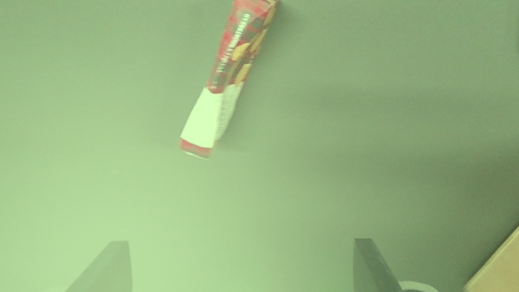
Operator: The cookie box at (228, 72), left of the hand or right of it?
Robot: left
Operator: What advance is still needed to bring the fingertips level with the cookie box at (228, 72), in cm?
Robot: 28.7 cm
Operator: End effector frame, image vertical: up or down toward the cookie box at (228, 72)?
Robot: up
